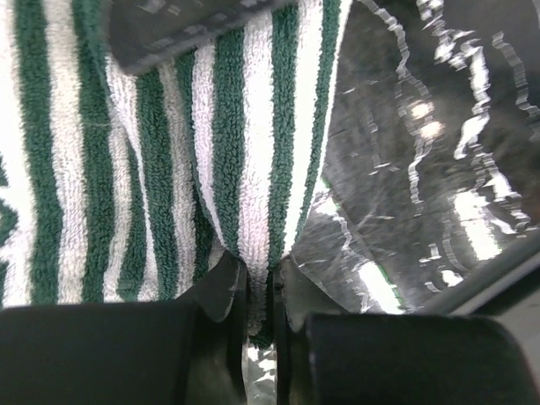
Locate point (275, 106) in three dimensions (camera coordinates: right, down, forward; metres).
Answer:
(0.002, -0.028, 0.101)

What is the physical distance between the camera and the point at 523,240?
0.20 metres

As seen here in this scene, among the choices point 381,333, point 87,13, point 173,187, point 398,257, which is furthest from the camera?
point 398,257

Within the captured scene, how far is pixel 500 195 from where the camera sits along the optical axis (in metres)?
0.18

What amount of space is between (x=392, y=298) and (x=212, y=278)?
13.1 cm

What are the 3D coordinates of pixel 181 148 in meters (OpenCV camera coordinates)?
(-0.030, -0.018, 0.116)

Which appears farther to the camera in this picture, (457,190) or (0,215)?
(457,190)

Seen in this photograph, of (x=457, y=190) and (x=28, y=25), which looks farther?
(x=457, y=190)

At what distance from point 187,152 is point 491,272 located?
7.46 inches

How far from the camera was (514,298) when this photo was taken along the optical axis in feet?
0.70

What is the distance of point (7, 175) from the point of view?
0.370 feet

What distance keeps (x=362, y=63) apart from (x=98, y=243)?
0.423ft

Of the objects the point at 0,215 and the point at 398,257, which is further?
the point at 398,257

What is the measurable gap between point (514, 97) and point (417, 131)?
0.171 ft

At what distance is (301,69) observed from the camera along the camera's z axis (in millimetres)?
101

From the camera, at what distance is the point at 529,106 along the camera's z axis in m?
0.17

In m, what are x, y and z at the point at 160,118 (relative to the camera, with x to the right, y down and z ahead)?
(-0.035, -0.027, 0.111)

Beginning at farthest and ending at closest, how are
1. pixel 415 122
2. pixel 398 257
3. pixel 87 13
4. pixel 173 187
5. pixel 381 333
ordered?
pixel 398 257, pixel 415 122, pixel 173 187, pixel 87 13, pixel 381 333

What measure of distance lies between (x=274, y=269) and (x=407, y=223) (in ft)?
0.31

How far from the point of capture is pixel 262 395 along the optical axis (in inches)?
7.74

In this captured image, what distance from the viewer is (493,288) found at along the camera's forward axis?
206 mm

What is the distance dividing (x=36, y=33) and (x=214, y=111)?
0.196ft

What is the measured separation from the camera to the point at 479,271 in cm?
19.9
